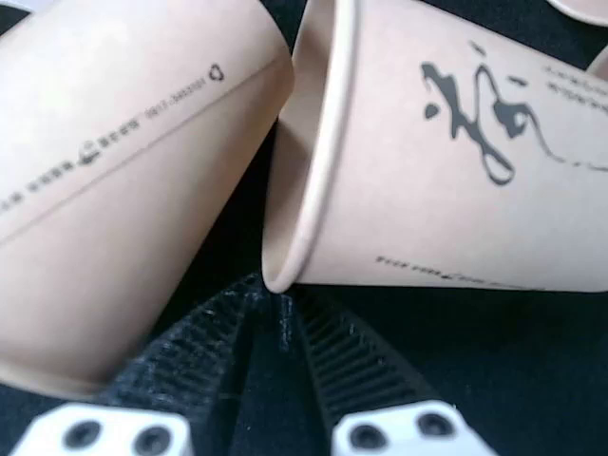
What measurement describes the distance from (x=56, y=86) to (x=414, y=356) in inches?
4.74

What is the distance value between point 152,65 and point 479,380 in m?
0.131

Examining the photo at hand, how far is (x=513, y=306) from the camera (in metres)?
0.140

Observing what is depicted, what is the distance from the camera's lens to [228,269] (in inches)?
5.43

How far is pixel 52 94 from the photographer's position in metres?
0.076

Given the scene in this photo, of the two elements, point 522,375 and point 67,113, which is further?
point 522,375

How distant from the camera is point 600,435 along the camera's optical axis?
5.57 inches

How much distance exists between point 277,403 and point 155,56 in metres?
0.105

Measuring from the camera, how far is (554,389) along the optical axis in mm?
141

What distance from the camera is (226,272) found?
0.138 m

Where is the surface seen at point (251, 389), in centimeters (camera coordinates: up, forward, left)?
(-5.2, 13.4, 1.5)

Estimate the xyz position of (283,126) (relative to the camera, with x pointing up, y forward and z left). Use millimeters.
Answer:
(30, 134, 5)

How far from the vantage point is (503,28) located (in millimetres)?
146

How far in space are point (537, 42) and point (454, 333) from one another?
0.333ft

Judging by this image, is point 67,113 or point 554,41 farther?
point 554,41

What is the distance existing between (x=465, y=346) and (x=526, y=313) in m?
0.023

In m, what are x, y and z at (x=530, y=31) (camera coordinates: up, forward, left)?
(0.064, 0.146, -0.078)

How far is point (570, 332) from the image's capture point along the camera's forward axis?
5.55 inches

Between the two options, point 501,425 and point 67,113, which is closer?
point 67,113

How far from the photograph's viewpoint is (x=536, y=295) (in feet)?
0.461

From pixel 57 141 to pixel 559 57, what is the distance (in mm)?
154
